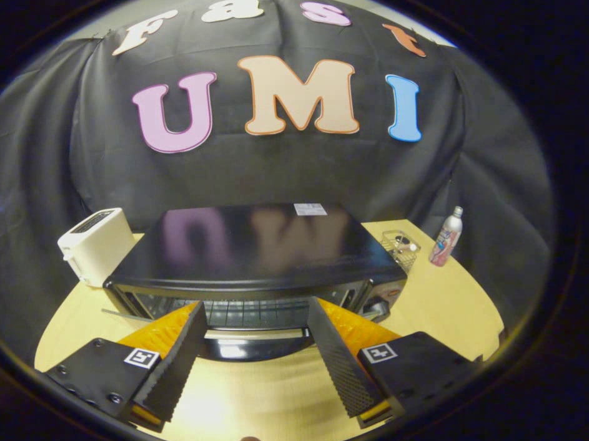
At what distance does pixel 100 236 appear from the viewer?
319mm

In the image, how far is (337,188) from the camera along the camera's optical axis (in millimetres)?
656

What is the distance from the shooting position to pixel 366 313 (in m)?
0.198

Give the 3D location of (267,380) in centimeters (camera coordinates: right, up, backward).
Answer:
(-2.5, -27.0, -20.8)

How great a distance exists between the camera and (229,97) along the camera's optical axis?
1.510 ft

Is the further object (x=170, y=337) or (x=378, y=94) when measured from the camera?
(x=378, y=94)

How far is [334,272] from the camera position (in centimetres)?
18.9

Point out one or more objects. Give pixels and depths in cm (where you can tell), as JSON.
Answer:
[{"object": "toaster oven", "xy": [255, 256], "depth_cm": 20.8}, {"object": "upright bottle", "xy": [447, 237]}, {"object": "control knob", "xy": [376, 306], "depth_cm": 19.8}, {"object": "clear container", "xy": [401, 247]}, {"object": "dark curved handle", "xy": [255, 345]}, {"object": "white slot toaster", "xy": [95, 244], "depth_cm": 30.0}]

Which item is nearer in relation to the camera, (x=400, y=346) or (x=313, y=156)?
(x=400, y=346)

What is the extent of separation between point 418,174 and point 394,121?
0.816 ft

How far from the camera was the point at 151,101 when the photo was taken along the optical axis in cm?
42.0

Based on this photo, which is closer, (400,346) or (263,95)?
(400,346)

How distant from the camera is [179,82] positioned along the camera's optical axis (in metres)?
0.403

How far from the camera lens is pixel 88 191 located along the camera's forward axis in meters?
0.493

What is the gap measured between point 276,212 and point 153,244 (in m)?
0.185

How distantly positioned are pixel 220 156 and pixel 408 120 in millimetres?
667

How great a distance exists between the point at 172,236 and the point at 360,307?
25.4cm

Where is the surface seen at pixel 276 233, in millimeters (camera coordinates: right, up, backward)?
(-22, -19, -254)
